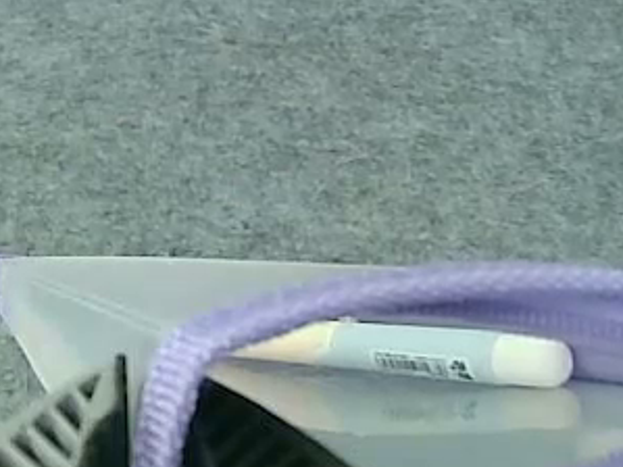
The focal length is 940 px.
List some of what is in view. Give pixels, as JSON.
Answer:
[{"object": "pouch", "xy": [378, 430]}, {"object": "purple zip", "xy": [482, 297]}]

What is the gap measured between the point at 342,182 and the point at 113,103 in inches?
4.04

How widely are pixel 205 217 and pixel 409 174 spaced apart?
86 millimetres

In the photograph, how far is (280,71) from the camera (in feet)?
1.363

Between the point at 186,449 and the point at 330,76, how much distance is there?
0.314 meters

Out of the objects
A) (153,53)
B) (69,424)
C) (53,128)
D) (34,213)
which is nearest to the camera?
(69,424)

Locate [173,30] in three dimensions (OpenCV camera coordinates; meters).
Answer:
(-0.063, -0.093, 0.425)

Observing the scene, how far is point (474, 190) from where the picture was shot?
386 mm

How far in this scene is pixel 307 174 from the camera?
380 millimetres

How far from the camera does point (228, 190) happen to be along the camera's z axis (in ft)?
1.211

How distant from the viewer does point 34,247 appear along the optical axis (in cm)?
34.0

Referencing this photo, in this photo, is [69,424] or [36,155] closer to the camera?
[69,424]

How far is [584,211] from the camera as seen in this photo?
0.386 m

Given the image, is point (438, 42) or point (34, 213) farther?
point (438, 42)

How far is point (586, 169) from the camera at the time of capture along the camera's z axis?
40.1 cm

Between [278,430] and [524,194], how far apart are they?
0.287 m

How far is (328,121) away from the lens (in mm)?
400

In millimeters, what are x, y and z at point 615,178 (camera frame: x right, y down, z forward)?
(122, -22, 399)
